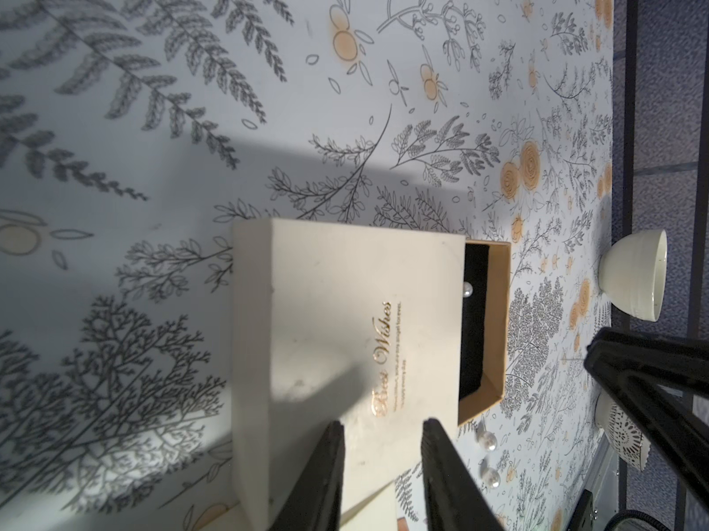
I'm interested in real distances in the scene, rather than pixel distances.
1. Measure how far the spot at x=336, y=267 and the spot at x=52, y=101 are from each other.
8.2 cm
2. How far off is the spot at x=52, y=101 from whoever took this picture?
8.2 cm
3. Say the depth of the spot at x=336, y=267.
9.2 cm
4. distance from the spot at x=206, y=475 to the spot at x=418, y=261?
10.5 cm
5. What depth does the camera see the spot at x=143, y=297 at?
9.5 cm
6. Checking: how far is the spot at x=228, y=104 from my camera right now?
10.5 cm
